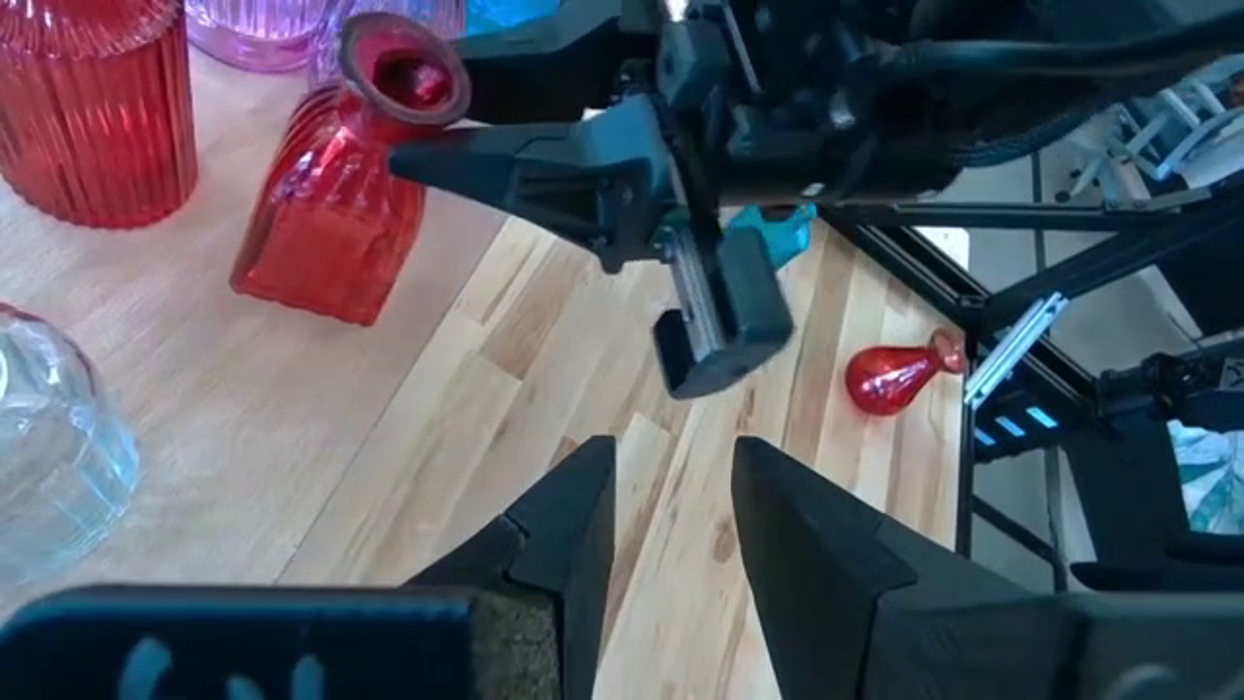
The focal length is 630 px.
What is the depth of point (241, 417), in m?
0.23
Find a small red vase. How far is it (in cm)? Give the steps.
Location: (891, 372)
Endpoints: (847, 390), (962, 359)
Size in pixels = √((962 - 847)² + (390 - 359)²) = 119 px
True size ≈ 10.4 cm
Depth = focal length · true size / size in pixels = 630 · 10.4 / 119 = 55.1 cm
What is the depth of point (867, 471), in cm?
59.5
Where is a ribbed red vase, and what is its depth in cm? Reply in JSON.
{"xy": [98, 117], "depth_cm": 19.1}
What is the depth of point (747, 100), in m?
0.19
